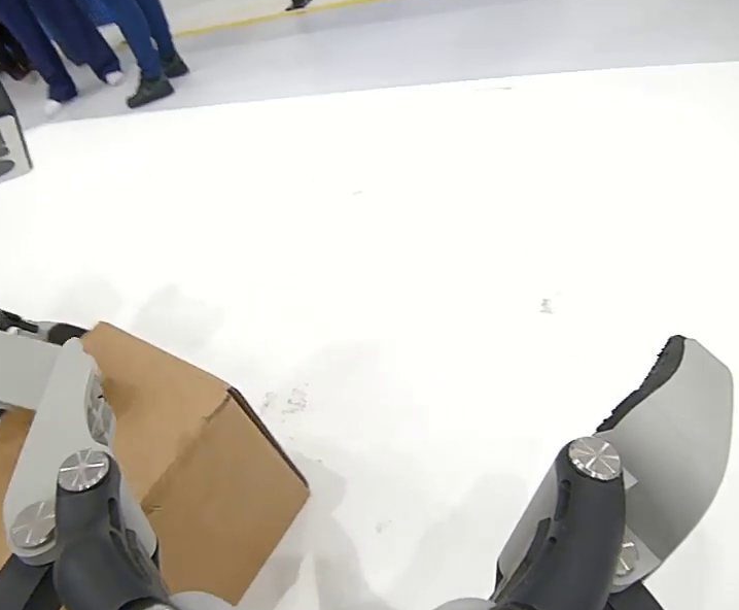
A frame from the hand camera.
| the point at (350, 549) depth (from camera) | 0.19 m |
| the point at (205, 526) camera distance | 0.16 m |
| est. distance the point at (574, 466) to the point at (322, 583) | 0.15 m |
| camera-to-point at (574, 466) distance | 0.08 m |
